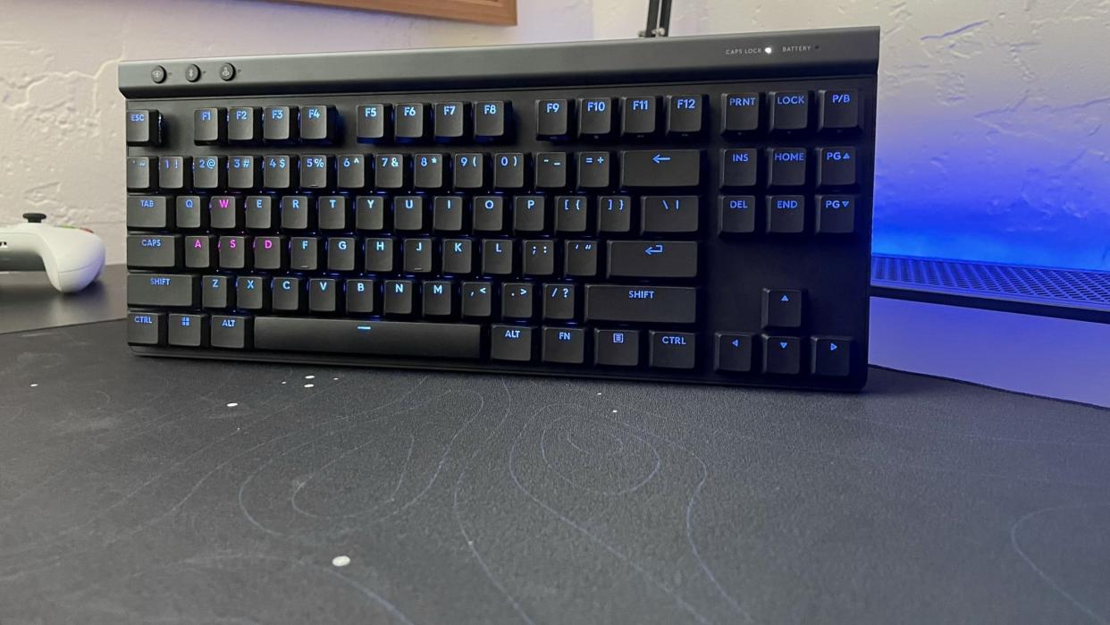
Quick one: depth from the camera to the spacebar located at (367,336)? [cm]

42.3 cm

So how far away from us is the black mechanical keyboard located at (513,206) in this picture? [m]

0.409 m

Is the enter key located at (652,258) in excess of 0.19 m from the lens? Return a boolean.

true

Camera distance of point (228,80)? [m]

0.427 m

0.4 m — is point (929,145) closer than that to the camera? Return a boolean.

false

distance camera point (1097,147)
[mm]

512 mm

